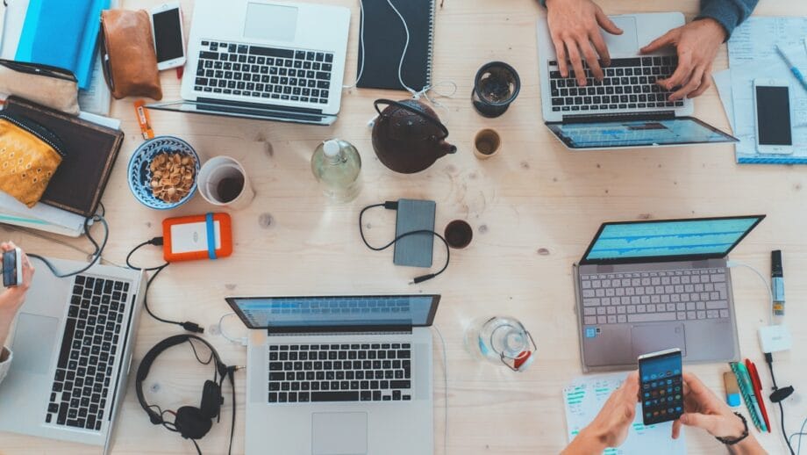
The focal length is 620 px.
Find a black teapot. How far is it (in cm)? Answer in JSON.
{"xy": [409, 136], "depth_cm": 106.4}
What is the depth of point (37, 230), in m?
1.210
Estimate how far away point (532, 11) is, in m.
1.279
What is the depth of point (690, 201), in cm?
122.9
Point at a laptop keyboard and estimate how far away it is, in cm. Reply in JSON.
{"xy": [654, 296], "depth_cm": 118.1}
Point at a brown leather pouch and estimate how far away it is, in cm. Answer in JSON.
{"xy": [129, 54], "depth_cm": 119.3}
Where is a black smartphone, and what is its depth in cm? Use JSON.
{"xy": [660, 386], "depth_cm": 108.9}
